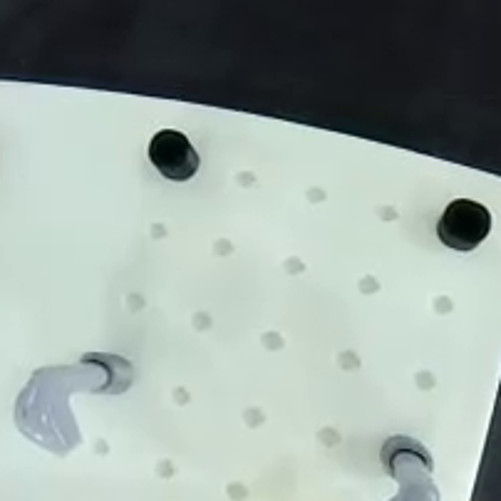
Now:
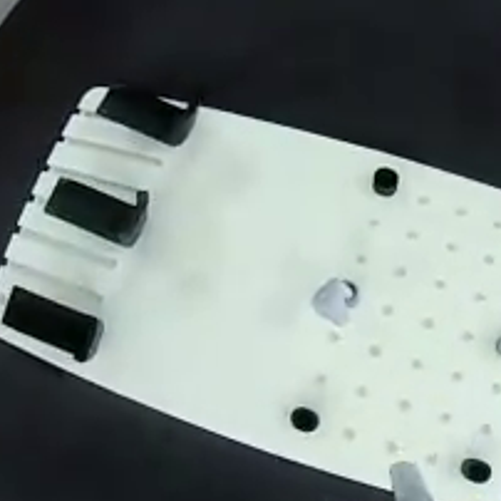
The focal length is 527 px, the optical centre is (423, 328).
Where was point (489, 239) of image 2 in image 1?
[370, 244]
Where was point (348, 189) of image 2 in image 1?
[123, 174]
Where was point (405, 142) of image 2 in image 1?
[230, 78]
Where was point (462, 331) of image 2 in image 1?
[318, 427]
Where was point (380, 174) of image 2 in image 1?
[161, 141]
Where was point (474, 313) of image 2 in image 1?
[342, 393]
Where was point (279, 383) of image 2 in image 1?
out of view
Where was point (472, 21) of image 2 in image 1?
out of view
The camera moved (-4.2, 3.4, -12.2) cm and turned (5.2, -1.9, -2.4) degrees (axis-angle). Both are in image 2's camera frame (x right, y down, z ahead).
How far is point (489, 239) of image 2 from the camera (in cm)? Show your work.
In image 1: (370, 244)
Lens distortion: small
Without the rotation = (370, 244) rotated by (-5.2, 1.9, 2.4) degrees = (391, 291)
Disparity in x = 391 − 489 = -98 px
Pixels from centre = 391 − 423 = -32 px
Depth = (focal length × move right − pixels from centre × move ahead) ÷ disparity = (527 × (-4.2) − (-32) × (-12.2)) ÷ (-98) = (-2213.4 − 390.4) ÷ (-98) = -2603.8 ÷ (-98) = 26.6 cm
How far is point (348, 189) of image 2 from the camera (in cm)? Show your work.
In image 1: (123, 174)
Lens distortion: too large to triangulate
Depth ≈ 25.6 cm
